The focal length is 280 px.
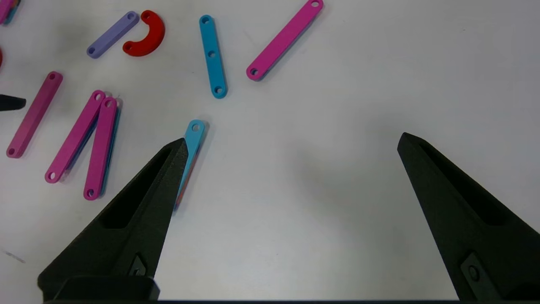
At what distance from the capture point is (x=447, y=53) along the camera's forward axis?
308 millimetres

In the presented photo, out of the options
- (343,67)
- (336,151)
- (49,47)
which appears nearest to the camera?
(336,151)

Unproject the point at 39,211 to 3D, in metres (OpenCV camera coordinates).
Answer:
(-0.290, 0.070, 0.339)

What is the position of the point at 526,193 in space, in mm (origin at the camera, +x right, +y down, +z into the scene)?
(248, 37, 266)

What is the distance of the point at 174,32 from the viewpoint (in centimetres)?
36.7

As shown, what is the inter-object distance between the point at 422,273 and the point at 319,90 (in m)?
0.216

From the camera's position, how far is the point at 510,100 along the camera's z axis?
0.945ft

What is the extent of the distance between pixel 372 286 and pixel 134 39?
1.374 feet

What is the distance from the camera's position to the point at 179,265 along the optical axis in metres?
0.299

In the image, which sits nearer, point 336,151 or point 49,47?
point 336,151

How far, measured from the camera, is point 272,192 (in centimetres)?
30.1

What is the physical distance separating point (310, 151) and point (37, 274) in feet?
1.146

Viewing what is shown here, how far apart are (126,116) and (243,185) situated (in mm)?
181

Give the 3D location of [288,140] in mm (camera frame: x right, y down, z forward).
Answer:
(18, -17, 312)

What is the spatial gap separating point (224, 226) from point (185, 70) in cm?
20.3

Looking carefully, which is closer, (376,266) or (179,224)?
(376,266)

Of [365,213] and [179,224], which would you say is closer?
[365,213]

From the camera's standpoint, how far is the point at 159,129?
0.339m

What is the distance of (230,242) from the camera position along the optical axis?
0.971 feet

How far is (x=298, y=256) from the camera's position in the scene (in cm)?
28.2

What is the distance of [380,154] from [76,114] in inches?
15.18

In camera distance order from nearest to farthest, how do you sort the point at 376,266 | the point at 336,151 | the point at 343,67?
the point at 376,266 → the point at 336,151 → the point at 343,67

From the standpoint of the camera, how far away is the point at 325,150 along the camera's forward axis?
0.304m
